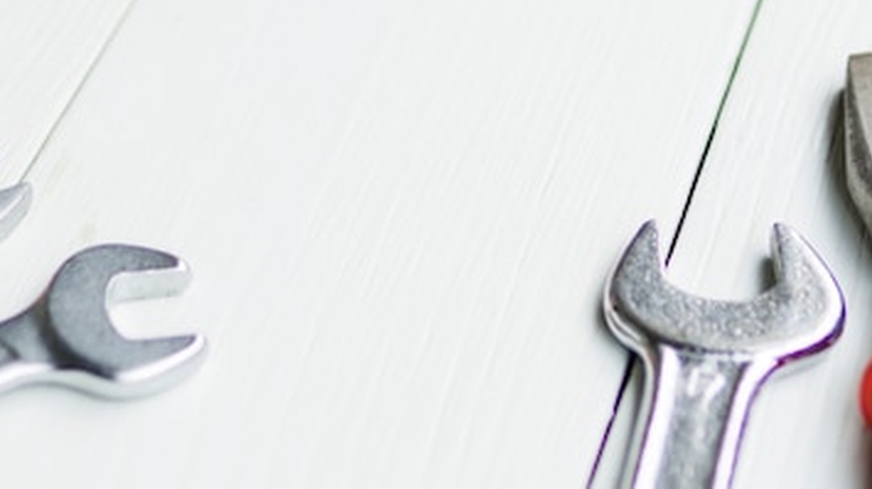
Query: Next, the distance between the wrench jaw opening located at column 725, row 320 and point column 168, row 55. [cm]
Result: 9.9 cm.
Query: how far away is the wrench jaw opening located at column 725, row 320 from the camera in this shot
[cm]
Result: 39.2 cm.
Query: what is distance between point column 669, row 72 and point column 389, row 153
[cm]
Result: 4.6 cm.
